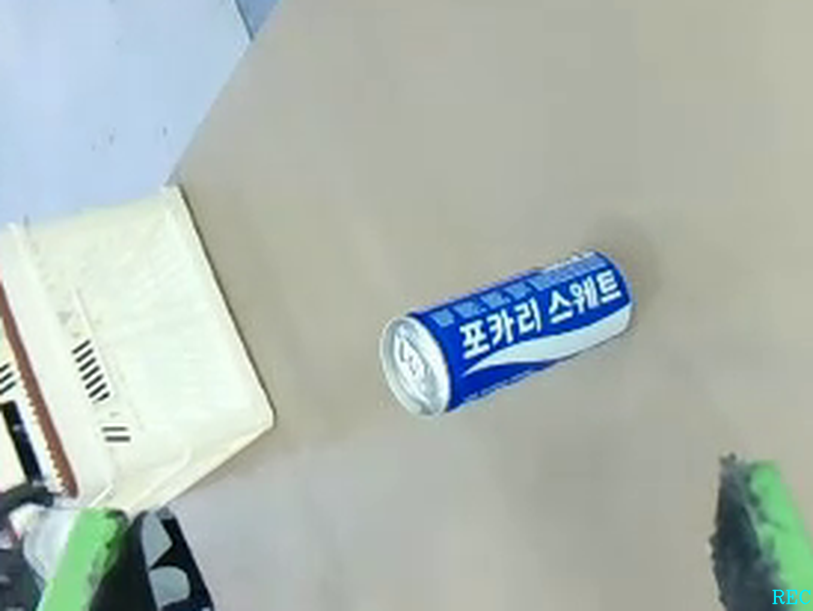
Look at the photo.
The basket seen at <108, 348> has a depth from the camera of 90.4 centimetres.
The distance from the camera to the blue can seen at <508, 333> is 52.1 centimetres.
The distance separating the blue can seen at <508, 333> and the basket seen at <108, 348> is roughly 50.9 centimetres.
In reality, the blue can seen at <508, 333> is 4.9 centimetres wide.
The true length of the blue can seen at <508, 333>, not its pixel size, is 13.9 centimetres.
